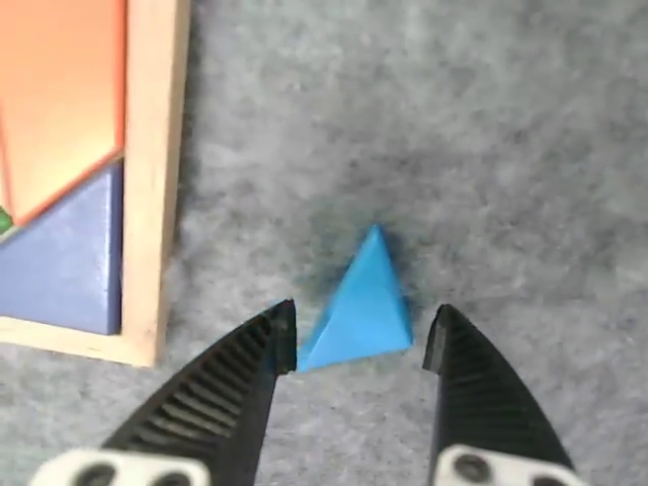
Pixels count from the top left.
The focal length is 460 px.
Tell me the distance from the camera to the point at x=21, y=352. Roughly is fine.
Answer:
14 centimeters.
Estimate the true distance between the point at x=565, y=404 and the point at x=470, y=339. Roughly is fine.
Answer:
6 centimeters.
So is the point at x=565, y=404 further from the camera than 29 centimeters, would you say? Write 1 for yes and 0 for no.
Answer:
0
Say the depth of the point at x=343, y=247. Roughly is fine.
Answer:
12 centimeters.
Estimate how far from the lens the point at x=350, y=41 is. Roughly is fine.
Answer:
10 centimeters.
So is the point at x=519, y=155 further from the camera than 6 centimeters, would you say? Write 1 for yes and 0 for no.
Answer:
1
